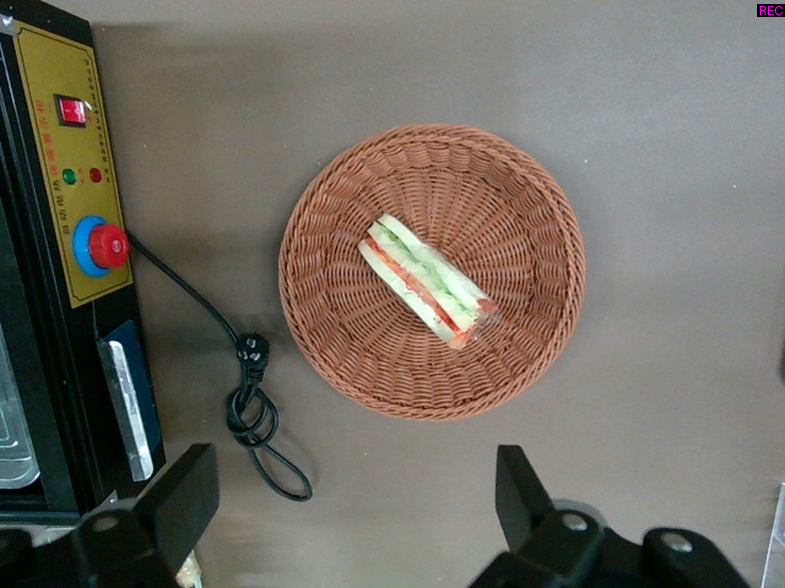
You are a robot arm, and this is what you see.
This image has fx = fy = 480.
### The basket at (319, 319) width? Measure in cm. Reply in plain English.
Somewhere near 29.5 cm.

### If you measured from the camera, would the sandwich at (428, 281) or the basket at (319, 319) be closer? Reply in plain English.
Should be the sandwich.

